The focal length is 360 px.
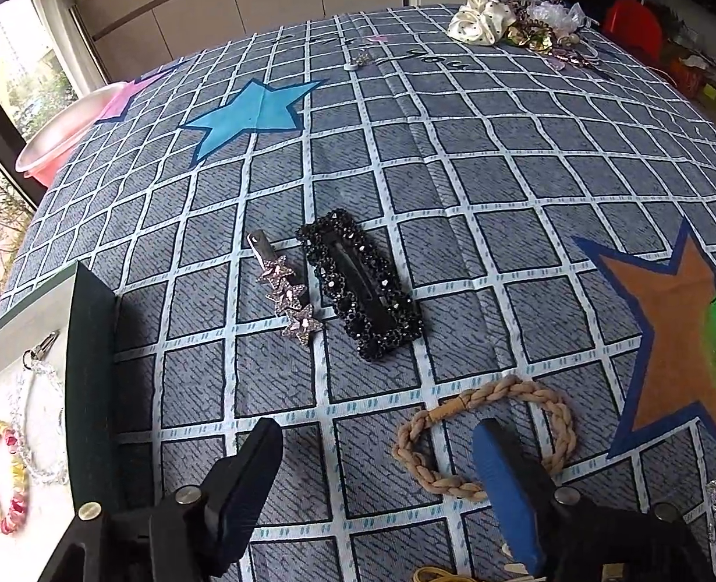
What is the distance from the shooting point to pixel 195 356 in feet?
0.480

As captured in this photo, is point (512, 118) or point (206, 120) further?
point (206, 120)

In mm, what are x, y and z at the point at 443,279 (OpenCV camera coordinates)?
(36, -5, 149)

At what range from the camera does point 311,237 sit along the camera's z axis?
16.7cm

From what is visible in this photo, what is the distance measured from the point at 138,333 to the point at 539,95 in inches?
12.57

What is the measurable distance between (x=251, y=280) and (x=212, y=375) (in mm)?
48

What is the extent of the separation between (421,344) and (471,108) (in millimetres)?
183

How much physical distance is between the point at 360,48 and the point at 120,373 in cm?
34.9

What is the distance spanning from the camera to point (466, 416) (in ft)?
0.389

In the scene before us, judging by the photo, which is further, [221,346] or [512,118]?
[512,118]

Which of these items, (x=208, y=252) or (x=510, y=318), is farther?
(x=208, y=252)

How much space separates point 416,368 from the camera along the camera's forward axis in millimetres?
130

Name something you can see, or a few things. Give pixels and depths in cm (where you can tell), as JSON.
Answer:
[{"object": "braided bracelet", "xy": [511, 388]}, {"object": "jewelry box", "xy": [87, 335], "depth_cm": 13.3}, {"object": "beaded bracelet", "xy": [4, 478]}]

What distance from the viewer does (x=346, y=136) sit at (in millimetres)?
214

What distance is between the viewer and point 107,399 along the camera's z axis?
0.130 m

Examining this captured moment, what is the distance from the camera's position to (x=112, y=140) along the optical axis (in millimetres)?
299

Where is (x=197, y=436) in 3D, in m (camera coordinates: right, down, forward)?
(-0.066, 0.057, 0.127)

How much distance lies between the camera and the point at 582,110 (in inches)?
8.68
